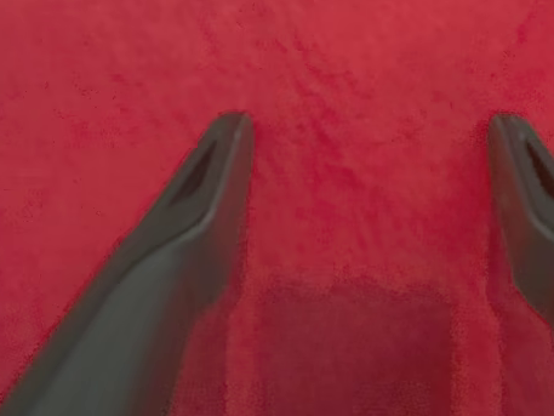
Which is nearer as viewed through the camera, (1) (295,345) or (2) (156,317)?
(2) (156,317)

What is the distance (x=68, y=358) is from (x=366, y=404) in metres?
0.053

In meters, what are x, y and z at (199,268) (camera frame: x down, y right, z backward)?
(0.008, -0.010, -0.085)

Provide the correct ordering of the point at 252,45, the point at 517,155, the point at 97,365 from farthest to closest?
1. the point at 252,45
2. the point at 517,155
3. the point at 97,365

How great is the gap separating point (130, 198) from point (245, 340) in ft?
0.107

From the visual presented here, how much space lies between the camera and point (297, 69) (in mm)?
109

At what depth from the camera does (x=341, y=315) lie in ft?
0.347

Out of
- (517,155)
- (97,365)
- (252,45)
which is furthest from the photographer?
(252,45)

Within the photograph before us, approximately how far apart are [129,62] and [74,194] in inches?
1.04

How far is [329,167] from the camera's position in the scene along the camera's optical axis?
0.108 metres

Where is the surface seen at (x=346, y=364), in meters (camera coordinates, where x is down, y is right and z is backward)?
(0.026, 0.012, -0.105)

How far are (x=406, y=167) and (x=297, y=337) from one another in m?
0.035

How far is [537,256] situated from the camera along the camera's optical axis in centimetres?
8.1

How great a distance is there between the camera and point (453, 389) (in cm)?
10.2

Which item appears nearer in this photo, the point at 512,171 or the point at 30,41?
the point at 512,171

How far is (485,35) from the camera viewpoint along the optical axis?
105 millimetres

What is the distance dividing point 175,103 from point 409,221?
0.049 meters

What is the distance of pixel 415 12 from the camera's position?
0.106 m

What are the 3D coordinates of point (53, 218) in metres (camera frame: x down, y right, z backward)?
(0.001, -0.040, -0.114)

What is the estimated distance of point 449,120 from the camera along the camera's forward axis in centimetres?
10.5

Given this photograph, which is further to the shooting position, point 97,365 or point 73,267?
point 73,267

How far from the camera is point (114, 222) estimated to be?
0.370ft

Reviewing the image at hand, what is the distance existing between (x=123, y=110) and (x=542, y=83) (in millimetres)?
79
